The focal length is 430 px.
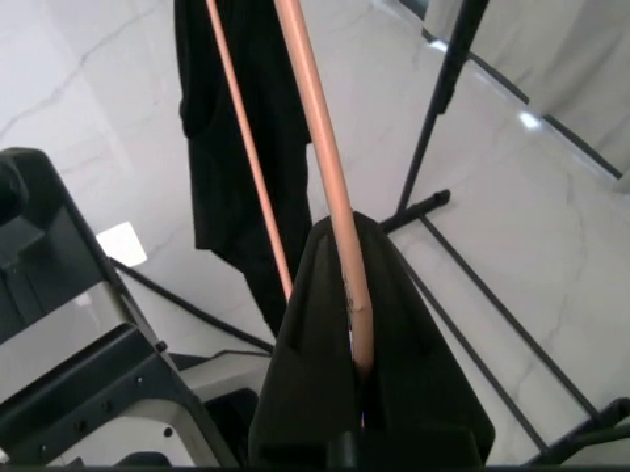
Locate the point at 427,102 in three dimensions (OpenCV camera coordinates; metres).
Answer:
(0.417, -0.498, 1.592)

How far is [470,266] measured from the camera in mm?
1265

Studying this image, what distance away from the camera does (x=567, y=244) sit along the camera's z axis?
4.301ft

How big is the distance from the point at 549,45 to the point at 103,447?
65.39 inches

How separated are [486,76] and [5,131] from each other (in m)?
1.774

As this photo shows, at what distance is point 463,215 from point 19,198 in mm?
1209

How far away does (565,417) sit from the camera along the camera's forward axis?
1.060 meters

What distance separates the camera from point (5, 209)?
414 mm

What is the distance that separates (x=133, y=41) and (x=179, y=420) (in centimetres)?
173.0

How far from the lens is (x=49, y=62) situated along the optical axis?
1.606 metres

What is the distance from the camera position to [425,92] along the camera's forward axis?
1613mm

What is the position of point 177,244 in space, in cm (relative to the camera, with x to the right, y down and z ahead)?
(-41.0, 2.5, 125.7)

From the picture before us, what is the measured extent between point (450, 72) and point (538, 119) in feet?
2.983

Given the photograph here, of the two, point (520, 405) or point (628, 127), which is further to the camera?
point (628, 127)

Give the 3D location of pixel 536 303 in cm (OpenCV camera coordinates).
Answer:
(62.7, 19.2, 121.3)

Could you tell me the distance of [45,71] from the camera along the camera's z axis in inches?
62.29

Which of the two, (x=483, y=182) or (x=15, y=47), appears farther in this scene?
(x=15, y=47)

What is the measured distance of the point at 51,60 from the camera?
5.284ft

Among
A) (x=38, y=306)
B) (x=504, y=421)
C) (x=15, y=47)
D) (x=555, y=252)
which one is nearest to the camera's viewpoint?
(x=38, y=306)

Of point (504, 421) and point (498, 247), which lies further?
point (498, 247)

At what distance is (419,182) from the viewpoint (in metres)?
1.411

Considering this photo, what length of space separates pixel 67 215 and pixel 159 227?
87.6 centimetres

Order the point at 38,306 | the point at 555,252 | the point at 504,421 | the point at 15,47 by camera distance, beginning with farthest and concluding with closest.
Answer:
the point at 15,47
the point at 555,252
the point at 504,421
the point at 38,306
